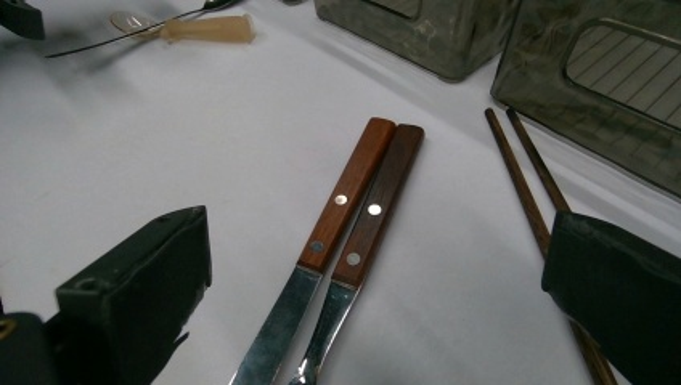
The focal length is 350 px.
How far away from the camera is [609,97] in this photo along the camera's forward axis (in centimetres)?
15.9

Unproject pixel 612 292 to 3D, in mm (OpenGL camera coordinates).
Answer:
(55, -20, -70)

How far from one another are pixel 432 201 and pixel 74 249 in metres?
0.184

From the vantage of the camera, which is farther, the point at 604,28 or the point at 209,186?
the point at 209,186

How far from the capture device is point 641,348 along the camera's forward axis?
6.5 cm

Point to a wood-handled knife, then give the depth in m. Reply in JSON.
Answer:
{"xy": [346, 193], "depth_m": 0.170}

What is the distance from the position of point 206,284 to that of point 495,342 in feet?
0.355

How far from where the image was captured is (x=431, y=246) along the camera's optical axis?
0.159 meters

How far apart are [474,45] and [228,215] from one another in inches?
6.86

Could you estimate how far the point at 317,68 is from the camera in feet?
0.829

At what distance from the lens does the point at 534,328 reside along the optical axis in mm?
134

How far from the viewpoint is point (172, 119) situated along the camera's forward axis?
235 mm

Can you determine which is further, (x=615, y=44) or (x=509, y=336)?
(x=615, y=44)

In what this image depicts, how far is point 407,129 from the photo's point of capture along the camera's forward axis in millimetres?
191

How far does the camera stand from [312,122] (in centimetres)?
21.8

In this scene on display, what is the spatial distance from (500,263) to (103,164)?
231mm

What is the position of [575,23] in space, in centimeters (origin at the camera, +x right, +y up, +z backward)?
(10.3, 7.4, -15.1)

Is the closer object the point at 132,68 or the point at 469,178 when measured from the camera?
the point at 469,178
